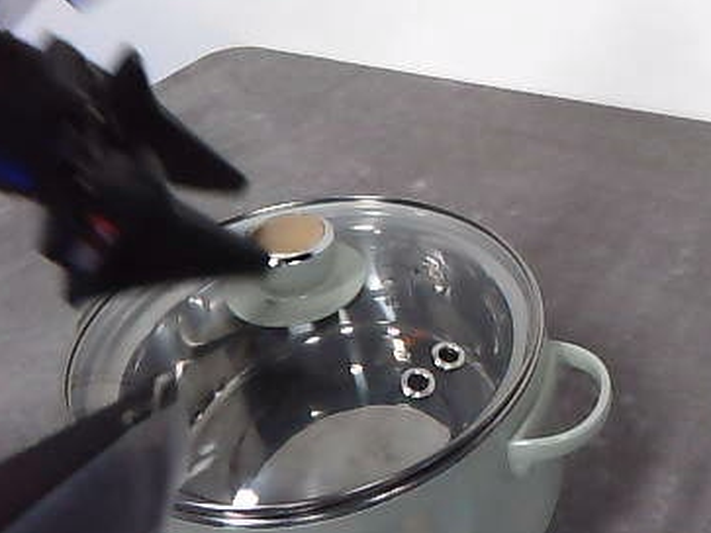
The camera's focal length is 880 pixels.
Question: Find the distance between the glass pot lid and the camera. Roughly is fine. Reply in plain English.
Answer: It's roughly 54cm from the lens.

